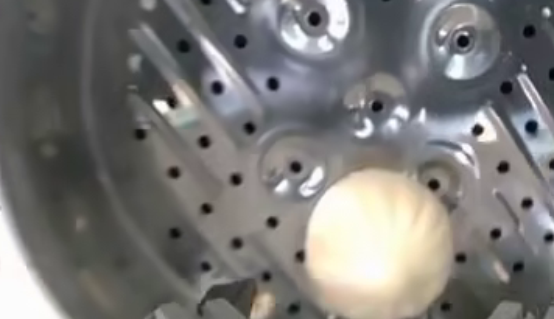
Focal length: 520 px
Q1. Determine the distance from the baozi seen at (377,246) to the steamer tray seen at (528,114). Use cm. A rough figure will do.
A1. ~10cm

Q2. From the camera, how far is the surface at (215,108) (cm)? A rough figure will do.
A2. ~26cm

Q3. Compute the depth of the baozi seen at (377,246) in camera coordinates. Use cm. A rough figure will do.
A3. ~23cm

